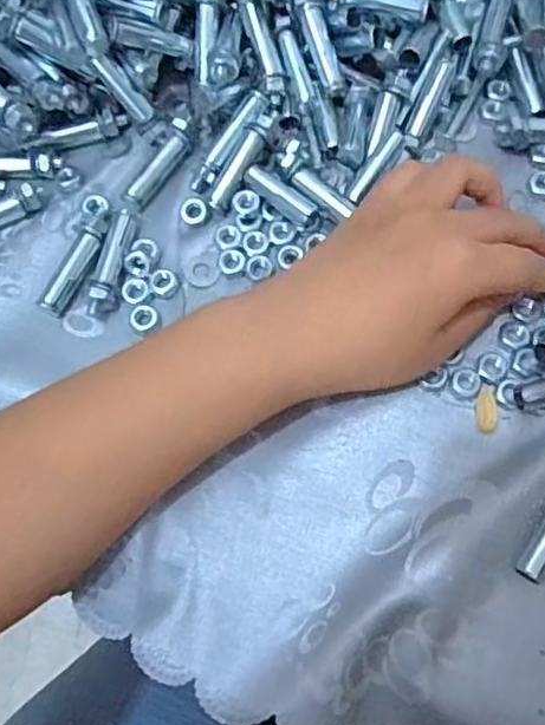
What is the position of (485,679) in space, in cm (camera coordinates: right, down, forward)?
(8.3, 12.3, 27.0)

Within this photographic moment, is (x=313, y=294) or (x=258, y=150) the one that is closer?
(x=313, y=294)

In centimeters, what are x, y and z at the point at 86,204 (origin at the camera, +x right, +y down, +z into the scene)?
(-9.0, -7.7, 33.7)

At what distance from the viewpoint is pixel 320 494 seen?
29.5 centimetres

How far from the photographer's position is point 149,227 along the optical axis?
0.34 meters

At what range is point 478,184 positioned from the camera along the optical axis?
299 mm

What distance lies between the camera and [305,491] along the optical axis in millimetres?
296

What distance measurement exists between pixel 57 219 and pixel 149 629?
0.642 ft

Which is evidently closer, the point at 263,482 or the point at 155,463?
the point at 155,463

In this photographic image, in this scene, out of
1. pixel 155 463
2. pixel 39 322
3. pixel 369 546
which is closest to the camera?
pixel 155 463

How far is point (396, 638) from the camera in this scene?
270 millimetres

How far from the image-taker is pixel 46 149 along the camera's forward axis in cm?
34.6

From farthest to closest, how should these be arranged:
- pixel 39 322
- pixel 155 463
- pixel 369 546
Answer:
1. pixel 39 322
2. pixel 369 546
3. pixel 155 463

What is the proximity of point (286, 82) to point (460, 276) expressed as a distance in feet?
0.49

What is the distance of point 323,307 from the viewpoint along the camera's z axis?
0.863ft

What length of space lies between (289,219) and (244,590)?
17.2 centimetres

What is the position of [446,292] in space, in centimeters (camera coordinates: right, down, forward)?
(6.6, -2.7, 26.4)

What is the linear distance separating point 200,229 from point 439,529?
17.8 centimetres

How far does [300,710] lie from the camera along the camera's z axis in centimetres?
26.0

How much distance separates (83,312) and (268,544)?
0.447 ft

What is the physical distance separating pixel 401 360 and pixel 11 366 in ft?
0.57

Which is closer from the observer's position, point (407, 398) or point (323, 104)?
point (407, 398)

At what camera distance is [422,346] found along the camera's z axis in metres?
0.28
